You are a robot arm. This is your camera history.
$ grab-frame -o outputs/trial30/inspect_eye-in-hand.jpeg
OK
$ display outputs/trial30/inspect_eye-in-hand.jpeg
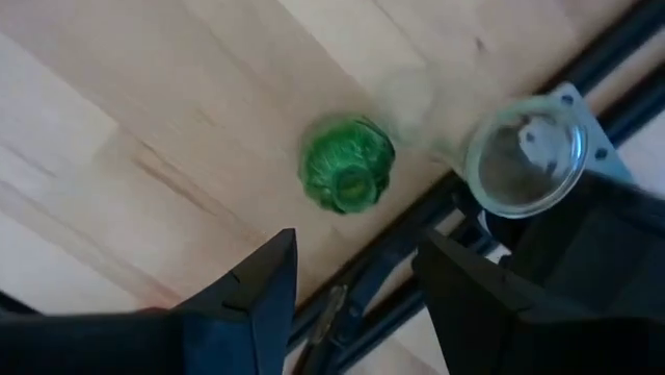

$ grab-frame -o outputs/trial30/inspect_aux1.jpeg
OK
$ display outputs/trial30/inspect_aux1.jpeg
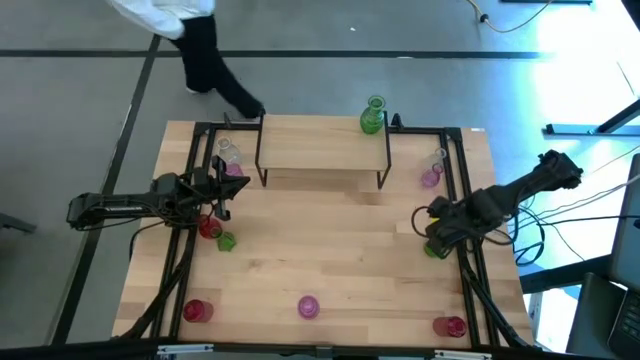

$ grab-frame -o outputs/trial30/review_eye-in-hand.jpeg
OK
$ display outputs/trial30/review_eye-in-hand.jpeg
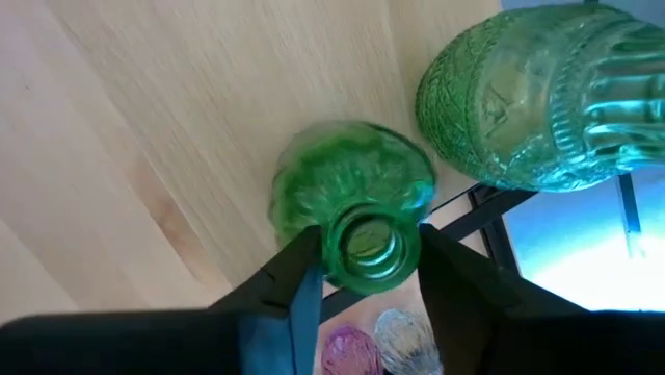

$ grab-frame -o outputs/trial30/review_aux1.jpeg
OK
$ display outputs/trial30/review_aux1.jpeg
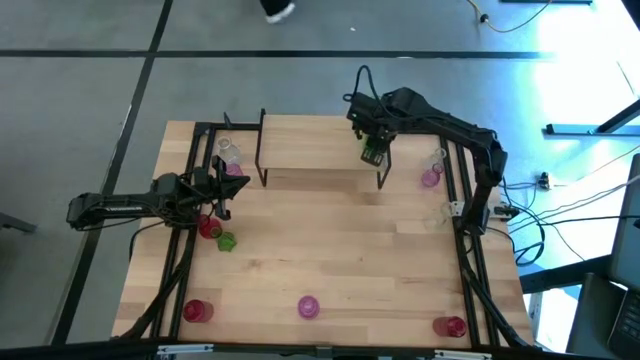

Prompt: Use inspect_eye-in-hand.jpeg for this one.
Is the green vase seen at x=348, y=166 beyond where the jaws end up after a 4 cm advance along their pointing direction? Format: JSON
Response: {"result": true}

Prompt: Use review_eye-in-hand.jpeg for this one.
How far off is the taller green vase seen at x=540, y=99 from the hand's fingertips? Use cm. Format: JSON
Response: {"result_cm": 7.3}

